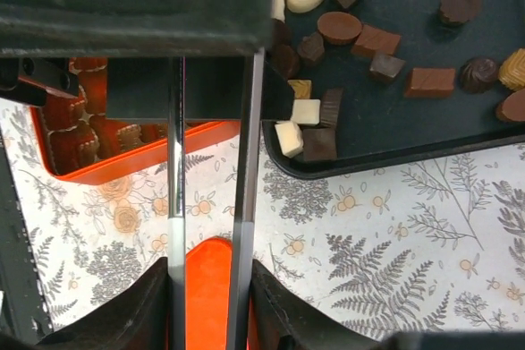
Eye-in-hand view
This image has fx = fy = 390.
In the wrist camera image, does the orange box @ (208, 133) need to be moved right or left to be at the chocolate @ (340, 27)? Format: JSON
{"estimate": "right"}

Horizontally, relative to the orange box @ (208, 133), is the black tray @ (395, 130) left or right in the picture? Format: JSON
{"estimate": "right"}

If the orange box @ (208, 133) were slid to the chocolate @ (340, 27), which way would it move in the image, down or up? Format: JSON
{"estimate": "up"}

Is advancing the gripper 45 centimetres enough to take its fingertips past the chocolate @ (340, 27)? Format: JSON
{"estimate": true}

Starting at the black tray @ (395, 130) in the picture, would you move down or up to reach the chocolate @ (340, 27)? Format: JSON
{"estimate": "up"}

